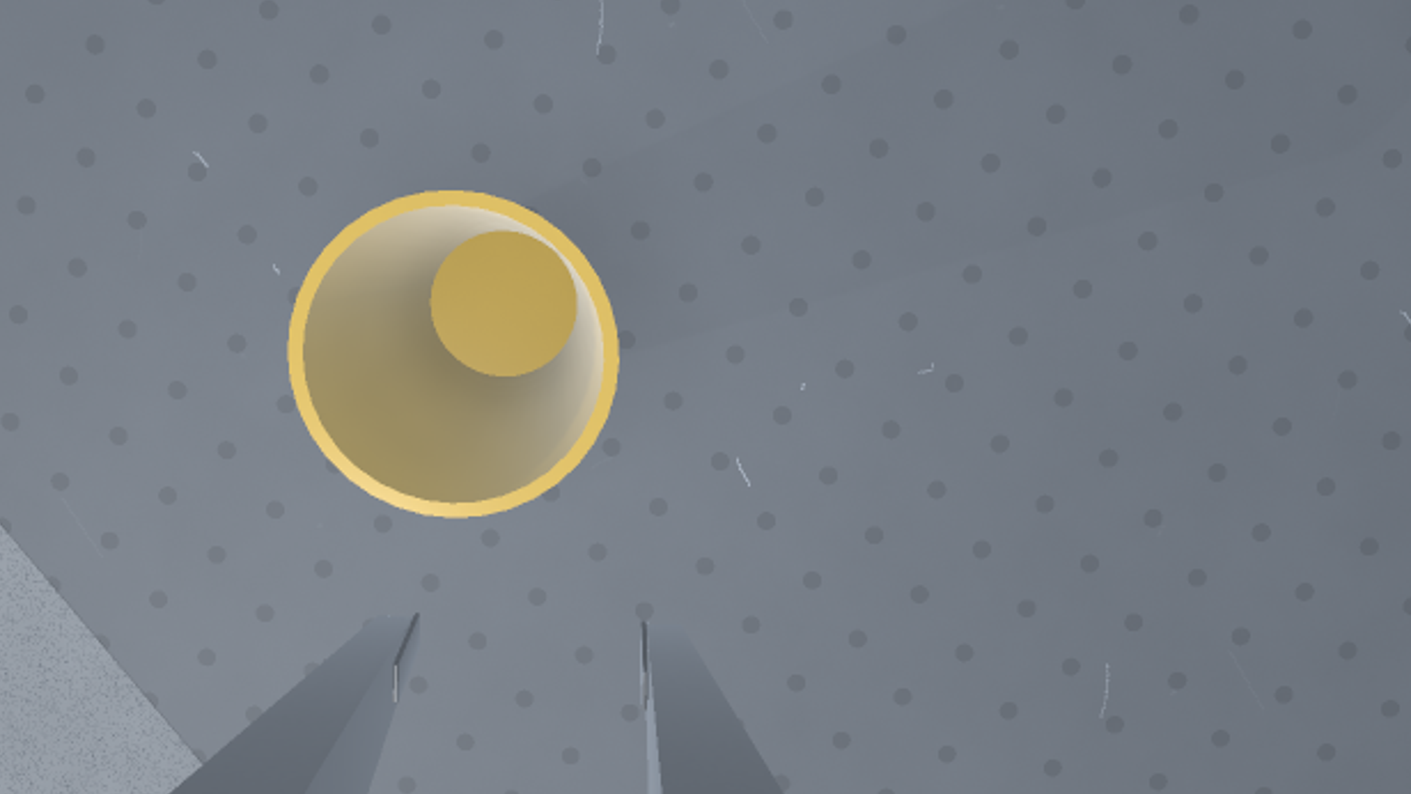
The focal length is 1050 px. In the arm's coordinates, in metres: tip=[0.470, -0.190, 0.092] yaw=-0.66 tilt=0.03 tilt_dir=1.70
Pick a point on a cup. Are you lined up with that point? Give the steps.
Cup: at (453, 354)
Spot straight below the gripper: (585, 395)
Gap right in the picture ≈ -0.037 m
Gap up in the picture ≈ 0.012 m
Picture right, in the arm's axes = (cos(yaw), sin(yaw)) = (cos(-0.66), sin(-0.66)) = (0.790, -0.613)
Picture up, in the arm's axes = (-sin(yaw), cos(yaw)) = (0.613, 0.790)
Move = gap right × picture right + gap up × picture up = -0.037 × (0.790, -0.613) + 0.012 × (0.613, 0.790) = (-0.022, 0.032) m
Target = tip + move = (0.470, -0.190) + (-0.022, 0.032) = (0.448, -0.158) m
Length of the move = √((-0.022)² + 0.032²) = 0.039 m
Lined up (within 0.02 m)? 0.039 ≥ 0.02, so no
